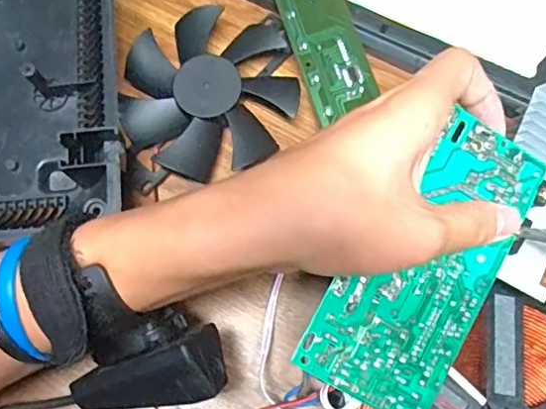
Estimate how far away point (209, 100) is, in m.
0.32
